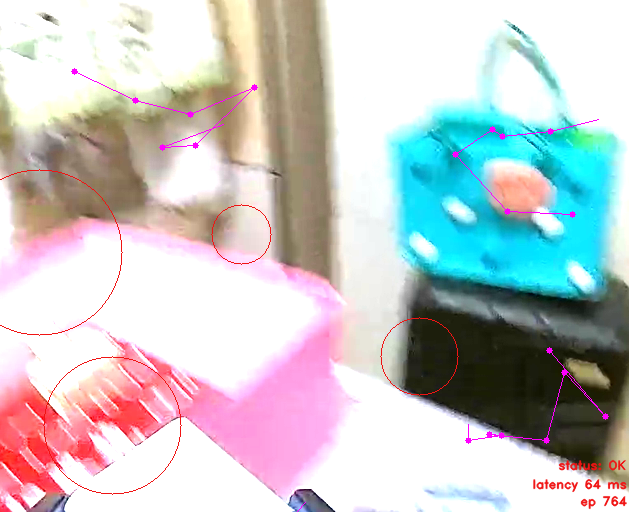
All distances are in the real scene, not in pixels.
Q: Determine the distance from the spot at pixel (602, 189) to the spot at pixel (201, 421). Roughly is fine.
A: 0.66 m
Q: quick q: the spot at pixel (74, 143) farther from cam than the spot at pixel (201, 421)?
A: yes
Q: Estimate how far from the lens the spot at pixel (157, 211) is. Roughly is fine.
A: 1.24 m
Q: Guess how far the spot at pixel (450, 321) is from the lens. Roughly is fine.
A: 0.82 m
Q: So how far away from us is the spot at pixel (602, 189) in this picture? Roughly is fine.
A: 0.72 m
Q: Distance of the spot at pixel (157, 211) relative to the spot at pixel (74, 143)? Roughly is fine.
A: 0.28 m
